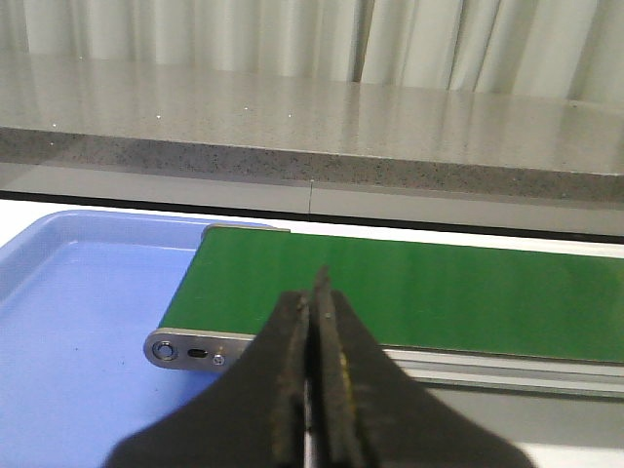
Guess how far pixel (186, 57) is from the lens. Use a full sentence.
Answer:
The depth of pixel (186, 57) is 112.5 cm.
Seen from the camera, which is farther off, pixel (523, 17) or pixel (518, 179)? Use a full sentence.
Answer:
Between pixel (523, 17) and pixel (518, 179), the object deeper in the scene is pixel (523, 17).
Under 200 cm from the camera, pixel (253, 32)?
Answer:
yes
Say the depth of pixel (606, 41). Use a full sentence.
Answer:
The distance from the camera to pixel (606, 41) is 113.0 cm.
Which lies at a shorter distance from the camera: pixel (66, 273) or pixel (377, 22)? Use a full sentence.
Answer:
In this photo, of pixel (66, 273) and pixel (377, 22), the one closer to the camera is pixel (66, 273).
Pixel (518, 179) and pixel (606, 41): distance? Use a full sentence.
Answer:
The distance separating pixel (518, 179) and pixel (606, 41) is roughly 77.3 cm.
